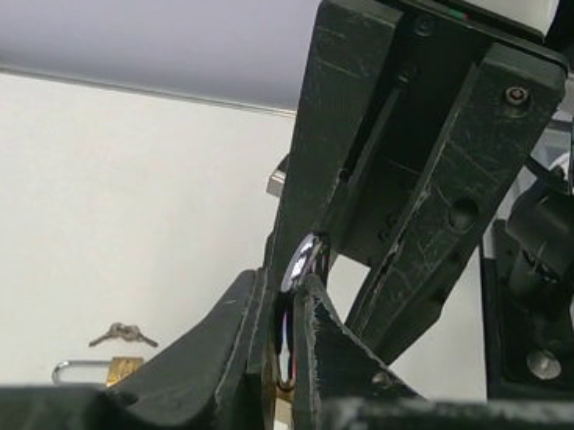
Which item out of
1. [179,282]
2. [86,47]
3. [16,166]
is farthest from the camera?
[86,47]

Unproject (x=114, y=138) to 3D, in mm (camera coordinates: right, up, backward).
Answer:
(-205, 92, -738)

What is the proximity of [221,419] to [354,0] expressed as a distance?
0.13m

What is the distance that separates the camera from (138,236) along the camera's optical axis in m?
0.63

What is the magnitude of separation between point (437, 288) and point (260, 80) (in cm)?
69.1

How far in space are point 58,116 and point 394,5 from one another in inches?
26.63

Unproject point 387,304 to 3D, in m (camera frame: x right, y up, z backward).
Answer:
(0.028, -0.025, -0.170)

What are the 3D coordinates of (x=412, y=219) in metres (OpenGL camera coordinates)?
(0.034, -0.001, -0.167)

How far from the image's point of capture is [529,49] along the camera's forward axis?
0.513ft

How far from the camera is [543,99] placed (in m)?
0.15

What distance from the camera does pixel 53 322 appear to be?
0.56 metres

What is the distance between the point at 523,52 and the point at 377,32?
3.8cm

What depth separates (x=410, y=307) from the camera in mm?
170

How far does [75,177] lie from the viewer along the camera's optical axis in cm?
68.6

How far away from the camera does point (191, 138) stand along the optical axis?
0.75m

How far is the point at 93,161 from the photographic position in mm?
706

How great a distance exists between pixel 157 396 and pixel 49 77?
32.79 inches

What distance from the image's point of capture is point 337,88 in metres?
0.17

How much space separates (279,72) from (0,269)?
42.0 cm

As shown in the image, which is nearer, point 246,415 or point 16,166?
point 246,415

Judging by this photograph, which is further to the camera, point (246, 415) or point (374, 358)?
point (374, 358)

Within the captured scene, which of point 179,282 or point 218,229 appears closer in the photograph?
point 179,282

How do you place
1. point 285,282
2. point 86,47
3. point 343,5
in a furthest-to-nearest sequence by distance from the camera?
point 86,47
point 343,5
point 285,282
